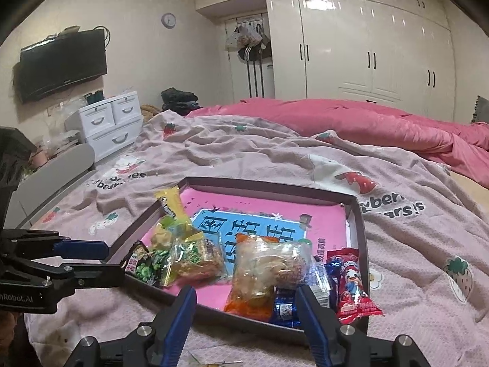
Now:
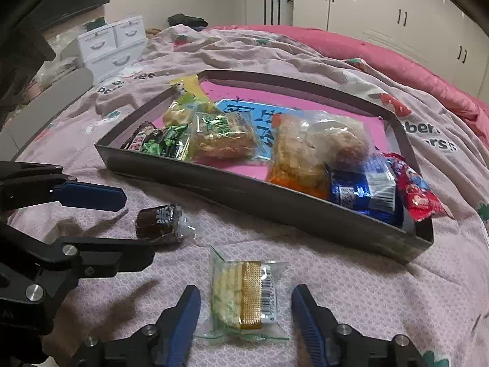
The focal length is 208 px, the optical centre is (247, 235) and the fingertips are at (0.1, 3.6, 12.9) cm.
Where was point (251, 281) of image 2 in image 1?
out of view
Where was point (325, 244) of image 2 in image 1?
[274, 345]
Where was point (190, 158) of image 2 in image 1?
[172, 280]
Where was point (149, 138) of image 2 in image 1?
[140, 262]
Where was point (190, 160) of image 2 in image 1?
[173, 282]
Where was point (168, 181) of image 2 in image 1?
[158, 299]
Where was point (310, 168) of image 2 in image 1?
[258, 292]
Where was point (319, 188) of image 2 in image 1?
[267, 305]
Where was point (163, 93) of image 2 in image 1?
[151, 207]
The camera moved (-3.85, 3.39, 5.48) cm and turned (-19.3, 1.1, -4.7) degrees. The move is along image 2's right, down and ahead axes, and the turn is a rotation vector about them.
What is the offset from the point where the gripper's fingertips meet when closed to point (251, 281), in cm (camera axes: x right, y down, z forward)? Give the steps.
In image 1: out of view, so can't triangulate
Depth by eye: about 10.3 cm
Right of the camera = (x - centre x) * depth / focal length = (251 - 247) * 10.3 / 208 = 0.2 cm
Down from the camera = (y - centre y) * depth / focal length = (281 - 235) * 10.3 / 208 = 2.3 cm
Offset = (right, down, depth) - fingertips = (0.2, 2.3, 10.3) - (0.1, 3.6, 12.9) = (0.1, -1.3, -2.6) cm
Between the fingers? no
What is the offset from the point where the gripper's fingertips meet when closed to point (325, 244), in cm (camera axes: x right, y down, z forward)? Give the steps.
In image 1: (274, 345)
Lens distortion: large, but it has little effect on this depth
With the camera's turn undone = (274, 345) rotated by (19.3, -1.1, 4.7) degrees = (262, 268)
Disparity in x = 262 - 325 = -63 px
Pixels from centre = 262 - 247 = 15 px
Depth = (focal length * move right - pixels from centre * move ahead) / disparity = (208 * (-3.85) - 15 * 5.48) / (-63) = (-800.8 - 82.2) / (-63) = -883 / (-63) = 14.0 cm
Right of the camera: about 5.5 cm
Down from the camera: about 0.6 cm
Offset = (right, down, depth) - fingertips = (5.5, 0.6, 14.0) - (0.1, 3.6, 12.9) = (5.4, -3.0, 1.1) cm
Between the fingers? no
